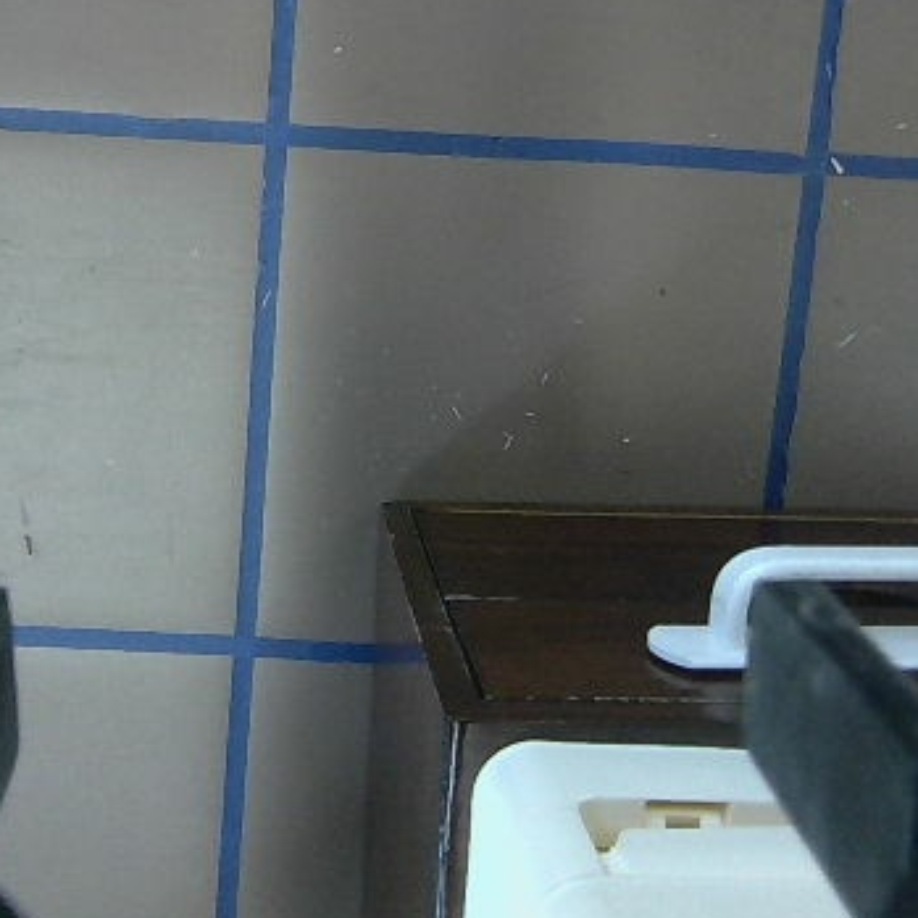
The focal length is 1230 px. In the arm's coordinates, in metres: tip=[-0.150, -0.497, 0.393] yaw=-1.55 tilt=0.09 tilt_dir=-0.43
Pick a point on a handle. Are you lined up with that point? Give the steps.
Handle: at (711, 645)
Spot straight below the gripper: (305, 272)
Error right in the picture: about 0.129 m
Error up in the picture: about -0.108 m
Picture right, in the arm's axes = (cos(yaw), sin(yaw)) = (cos(-1.55), sin(-1.55)) = (0.021, -1.000)
Picture up, in the arm's axes = (-sin(yaw), cos(yaw)) = (1.000, 0.021)
Move = error right * picture right + error up * picture up = 0.129 * (0.021, -1.000) + (-0.108) * (1.000, 0.021) = (-0.105, -0.131) m
Target = tip + move = (-0.150, -0.497) + (-0.105, -0.131) = (-0.255, -0.628) m
Distance to move = sqrt((-0.105)^2 + (-0.131)^2) = 0.168 m
Lined up (within 0.02 m)? 0.168 >= 0.02, so no
